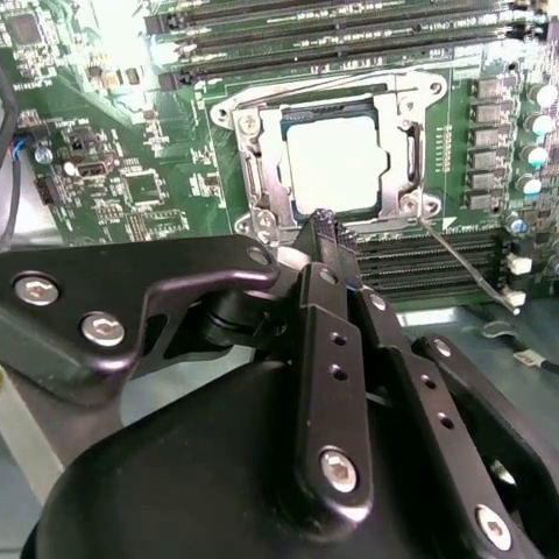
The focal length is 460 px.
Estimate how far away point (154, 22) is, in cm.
18.5
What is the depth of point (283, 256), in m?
0.131
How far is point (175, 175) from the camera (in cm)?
22.1
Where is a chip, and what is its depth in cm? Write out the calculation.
Position in the image: (25, 32)
Edges: (10, 34), (38, 25)
Apparent span = √((38 − 10)² + (34 − 25)²) = 29 px
True span ≈ 1.3 cm
Depth = focal length × true span / apparent span = 460 × 1.3 / 29 = 20.6 cm
